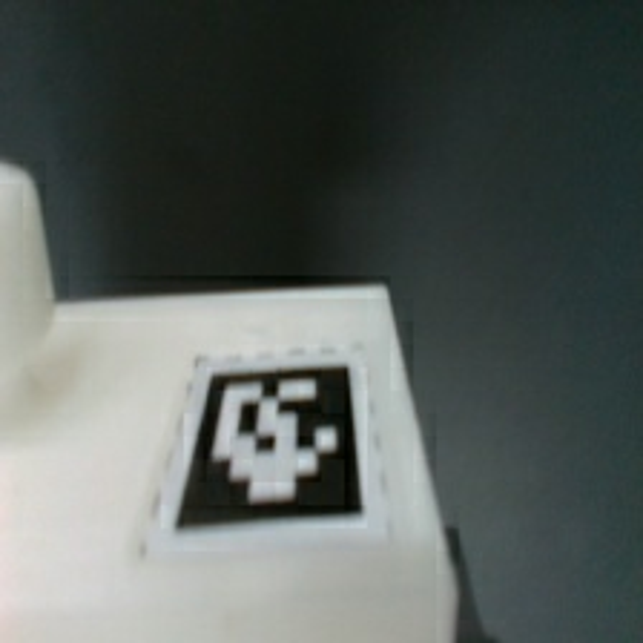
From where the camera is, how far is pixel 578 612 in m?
0.149

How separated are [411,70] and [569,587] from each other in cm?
10.6

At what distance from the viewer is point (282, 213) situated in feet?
0.406

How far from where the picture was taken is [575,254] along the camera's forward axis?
0.124m

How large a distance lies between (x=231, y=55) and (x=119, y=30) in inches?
1.11

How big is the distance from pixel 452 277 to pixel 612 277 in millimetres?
44

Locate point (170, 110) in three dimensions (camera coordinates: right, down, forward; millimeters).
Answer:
(-40, -30, 119)

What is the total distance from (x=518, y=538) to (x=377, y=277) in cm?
6.7

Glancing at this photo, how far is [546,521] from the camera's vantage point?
142mm

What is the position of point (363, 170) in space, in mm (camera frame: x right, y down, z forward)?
(10, -22, 121)

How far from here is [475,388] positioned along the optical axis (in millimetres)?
133

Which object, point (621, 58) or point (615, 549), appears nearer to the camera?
point (621, 58)

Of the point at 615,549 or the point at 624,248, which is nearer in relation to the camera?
the point at 624,248

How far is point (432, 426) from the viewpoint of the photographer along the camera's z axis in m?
0.136

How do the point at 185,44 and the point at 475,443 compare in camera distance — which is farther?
the point at 475,443

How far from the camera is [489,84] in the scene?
116mm

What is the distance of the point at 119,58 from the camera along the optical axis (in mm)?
116

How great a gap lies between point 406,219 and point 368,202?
11 mm

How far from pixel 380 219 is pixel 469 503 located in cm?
5.9

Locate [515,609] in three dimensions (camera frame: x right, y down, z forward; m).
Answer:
(0.062, 0.054, 0.149)

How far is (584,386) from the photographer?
0.433 feet
